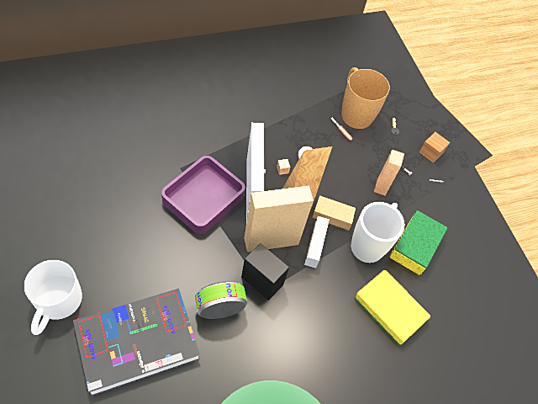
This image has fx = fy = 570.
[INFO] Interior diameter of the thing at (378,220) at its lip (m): 0.070 metres
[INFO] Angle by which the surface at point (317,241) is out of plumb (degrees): 89°
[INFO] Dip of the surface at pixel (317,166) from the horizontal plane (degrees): 90°
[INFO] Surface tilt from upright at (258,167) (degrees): 90°
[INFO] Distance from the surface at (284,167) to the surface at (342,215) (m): 0.151 metres
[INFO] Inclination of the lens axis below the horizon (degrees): 58°
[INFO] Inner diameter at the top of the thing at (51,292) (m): 0.076 metres
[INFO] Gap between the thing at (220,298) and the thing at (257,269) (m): 0.028 metres
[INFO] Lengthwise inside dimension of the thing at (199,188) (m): 0.119 metres
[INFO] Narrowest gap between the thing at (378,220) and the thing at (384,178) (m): 0.061 metres
